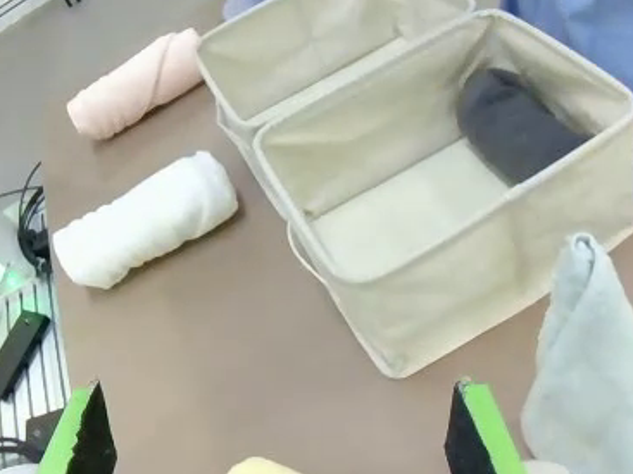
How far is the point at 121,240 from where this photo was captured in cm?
65.5

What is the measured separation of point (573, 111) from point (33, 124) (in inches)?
117.21

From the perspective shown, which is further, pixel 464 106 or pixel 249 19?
pixel 249 19

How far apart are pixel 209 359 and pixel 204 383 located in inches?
1.06

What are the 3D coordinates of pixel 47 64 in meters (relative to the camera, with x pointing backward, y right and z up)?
(-3.375, -1.587, 1.030)

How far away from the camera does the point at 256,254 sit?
0.67 m

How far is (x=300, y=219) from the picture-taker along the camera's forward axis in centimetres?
48.5

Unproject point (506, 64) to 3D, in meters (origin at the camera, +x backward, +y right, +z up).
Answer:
(-0.597, 0.194, 0.173)

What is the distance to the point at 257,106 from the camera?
0.81 meters

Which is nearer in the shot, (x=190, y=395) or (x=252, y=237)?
(x=190, y=395)

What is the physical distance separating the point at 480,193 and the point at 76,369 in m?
0.47

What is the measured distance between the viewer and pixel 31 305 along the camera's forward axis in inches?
37.02

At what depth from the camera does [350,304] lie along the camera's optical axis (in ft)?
1.53

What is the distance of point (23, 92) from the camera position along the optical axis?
325.2 centimetres

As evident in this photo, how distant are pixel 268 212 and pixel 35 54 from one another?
137.52 inches

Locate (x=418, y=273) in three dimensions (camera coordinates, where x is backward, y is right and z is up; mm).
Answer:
(-435, 72, -25)

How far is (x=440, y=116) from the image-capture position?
647 millimetres

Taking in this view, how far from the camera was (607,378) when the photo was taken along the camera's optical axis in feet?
1.07

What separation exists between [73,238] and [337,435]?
0.36 meters

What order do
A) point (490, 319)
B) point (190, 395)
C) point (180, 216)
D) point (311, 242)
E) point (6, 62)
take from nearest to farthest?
point (311, 242) < point (490, 319) < point (190, 395) < point (180, 216) < point (6, 62)

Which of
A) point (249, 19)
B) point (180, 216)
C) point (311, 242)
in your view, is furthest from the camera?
point (249, 19)

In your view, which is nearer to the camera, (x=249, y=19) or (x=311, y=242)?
(x=311, y=242)

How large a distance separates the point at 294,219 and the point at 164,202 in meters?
0.22
